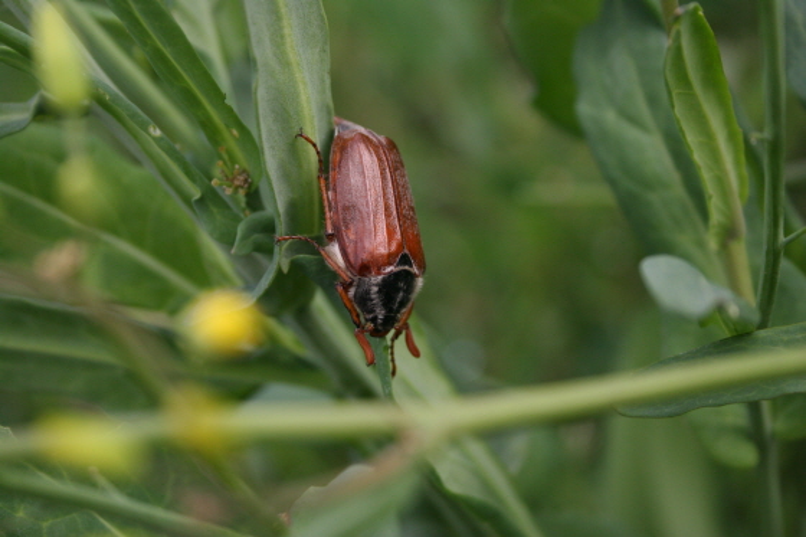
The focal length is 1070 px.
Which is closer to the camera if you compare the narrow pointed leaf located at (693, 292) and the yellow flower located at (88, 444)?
The yellow flower
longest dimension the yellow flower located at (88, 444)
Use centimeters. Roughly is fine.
1 cm
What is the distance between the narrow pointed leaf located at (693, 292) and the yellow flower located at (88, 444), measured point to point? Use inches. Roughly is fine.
3 in
